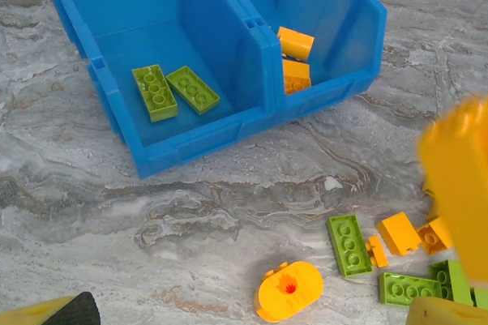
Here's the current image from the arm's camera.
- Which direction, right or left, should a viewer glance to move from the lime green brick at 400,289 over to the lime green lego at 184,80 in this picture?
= left
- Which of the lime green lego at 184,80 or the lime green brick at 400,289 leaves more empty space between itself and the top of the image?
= the lime green brick
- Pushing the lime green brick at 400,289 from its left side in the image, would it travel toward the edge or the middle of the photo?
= the edge
